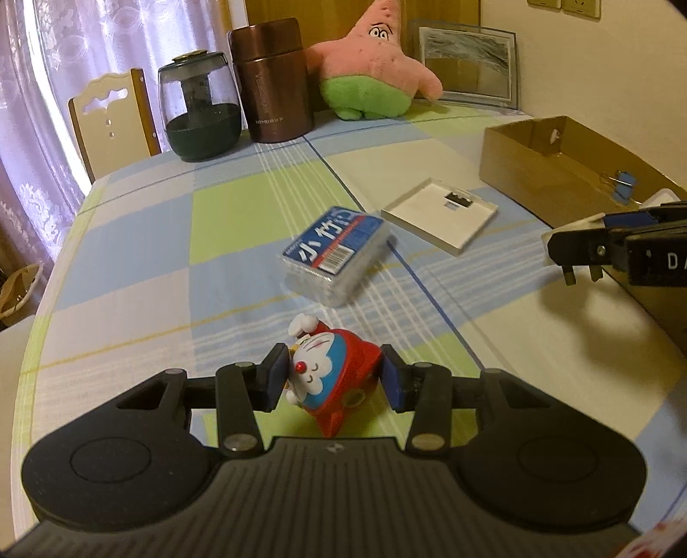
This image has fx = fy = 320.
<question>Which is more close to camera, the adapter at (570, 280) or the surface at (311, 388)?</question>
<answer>the surface at (311, 388)</answer>
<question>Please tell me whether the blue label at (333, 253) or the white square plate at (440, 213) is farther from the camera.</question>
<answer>the white square plate</answer>
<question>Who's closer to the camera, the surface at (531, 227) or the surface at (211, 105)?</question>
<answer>the surface at (531, 227)</answer>
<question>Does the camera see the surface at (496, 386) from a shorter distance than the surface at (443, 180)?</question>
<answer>yes</answer>
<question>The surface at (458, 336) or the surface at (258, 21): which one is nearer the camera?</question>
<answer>the surface at (458, 336)</answer>
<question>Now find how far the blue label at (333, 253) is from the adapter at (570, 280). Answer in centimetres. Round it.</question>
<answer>16 centimetres</answer>
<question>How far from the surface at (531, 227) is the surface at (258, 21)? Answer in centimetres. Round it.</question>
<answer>50 centimetres</answer>
